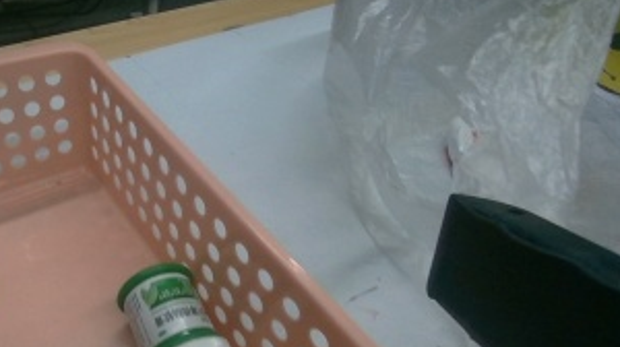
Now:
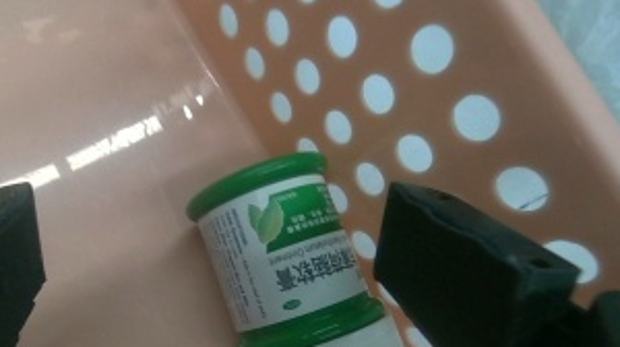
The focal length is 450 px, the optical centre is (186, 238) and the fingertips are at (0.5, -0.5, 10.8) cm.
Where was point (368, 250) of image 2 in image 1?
[223, 317]
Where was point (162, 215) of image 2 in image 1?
[110, 317]
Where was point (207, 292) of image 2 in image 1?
out of view
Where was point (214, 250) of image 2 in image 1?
[129, 319]
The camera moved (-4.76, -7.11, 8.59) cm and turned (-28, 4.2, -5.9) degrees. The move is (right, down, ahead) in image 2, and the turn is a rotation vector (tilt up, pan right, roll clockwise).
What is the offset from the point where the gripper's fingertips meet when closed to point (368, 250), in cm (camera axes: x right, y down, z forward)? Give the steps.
Match in image 1: (223, 317)
Lens distortion: small
Without the rotation = (223, 317) rotated by (28, -4.2, 5.9) degrees = (193, 94)
Disparity in x = 193 - 368 = -175 px
Pixels from centre = 193 - 186 = 7 px
Depth = (focal length * move right - pixels from centre * move ahead) / disparity = (450 * (-4.76) - 7 * 8.59) / (-175) = (-2142 - 60.13) / (-175) = -2202.13 / (-175) = 12.6 cm
Right of the camera = (x - centre x) * depth / focal length = (368 - 186) * 12.6 / 450 = 5.1 cm
Down from the camera = (y - centre y) * depth / focal length = (250 - 238) * 12.6 / 450 = 0.3 cm
Offset = (right, down, depth) - fingertips = (5.1, 0.3, 12.6) - (0.5, -0.5, 10.8) = (4.6, 0.8, 1.8) cm
Is that point where the fingertips would close? maybe
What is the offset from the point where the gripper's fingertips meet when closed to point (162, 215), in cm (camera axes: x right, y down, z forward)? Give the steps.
Match in image 1: (110, 317)
Lens distortion: small
Without the rotation = (110, 317) rotated by (28, -4.2, 5.9) degrees = (75, 80)
Disparity in y = 80 - 215 = -135 px
Pixels from centre = 80 - 238 = -158 px
Depth = (focal length * move down - pixels from centre * move ahead) / disparity = (450 * (-7.11) - (-158) * 8.59) / (-135) = (-3199.5 - (-1357.22)) / (-135) = -1842.28 / (-135) = 13.6 cm
Right of the camera = (x - centre x) * depth / focal length = (162 - 186) * 13.6 / 450 = -0.7 cm
Down from the camera = (y - centre y) * depth / focal length = (215 - 238) * 13.6 / 450 = -0.7 cm
Offset = (right, down, depth) - fingertips = (-0.7, -0.7, 13.6) - (0.5, -0.5, 10.8) = (-1.2, -0.2, 2.8) cm
Is that point where the fingertips would close? no
